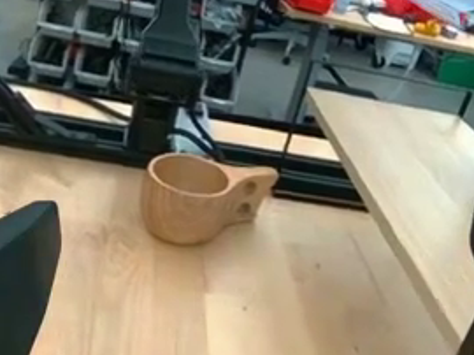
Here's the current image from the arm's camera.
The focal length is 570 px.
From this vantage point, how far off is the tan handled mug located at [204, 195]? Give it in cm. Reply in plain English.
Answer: 54.6 cm, roughly.
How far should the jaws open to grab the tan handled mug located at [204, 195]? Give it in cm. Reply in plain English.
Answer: Around 8.5 cm across.
